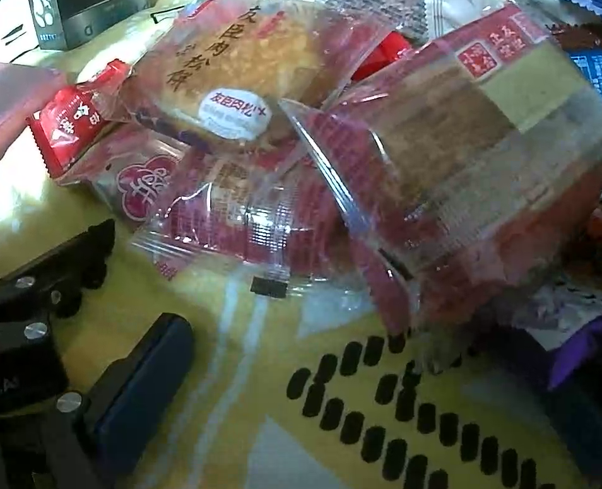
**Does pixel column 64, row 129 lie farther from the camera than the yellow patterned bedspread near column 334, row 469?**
Yes

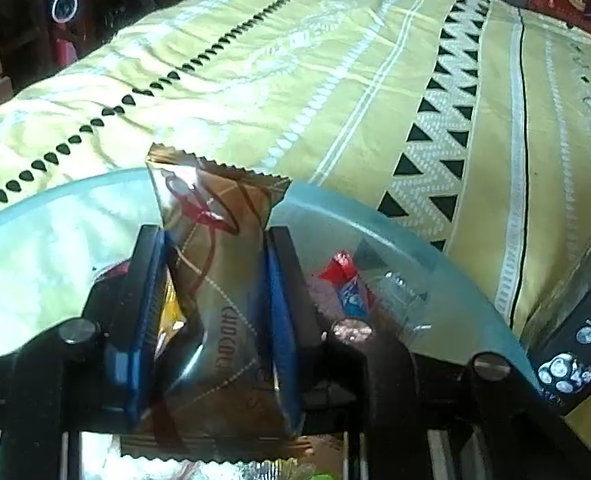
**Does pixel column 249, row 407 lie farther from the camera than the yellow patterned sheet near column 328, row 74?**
No

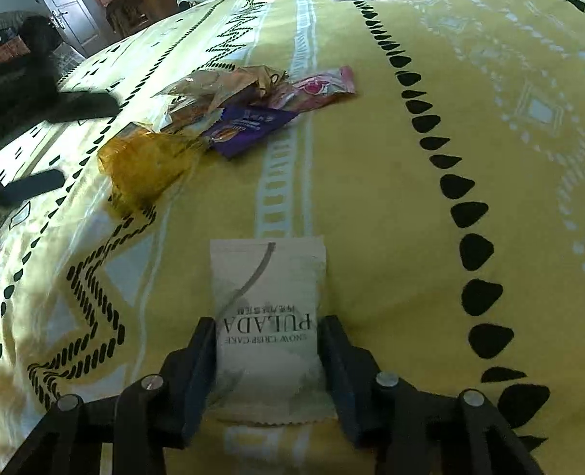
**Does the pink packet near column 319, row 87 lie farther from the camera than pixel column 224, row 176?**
Yes

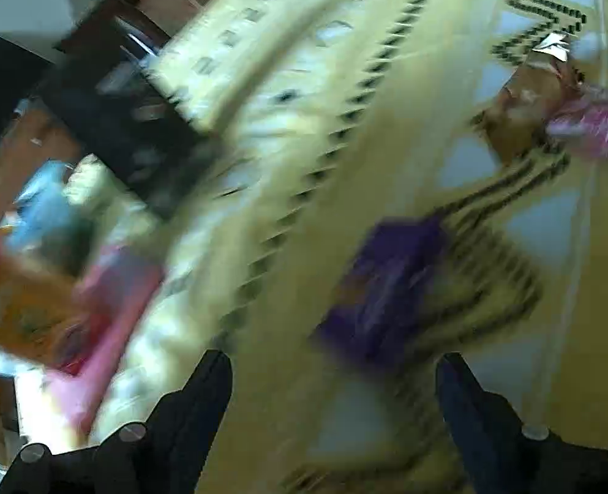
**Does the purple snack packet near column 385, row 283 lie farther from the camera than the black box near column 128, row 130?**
No

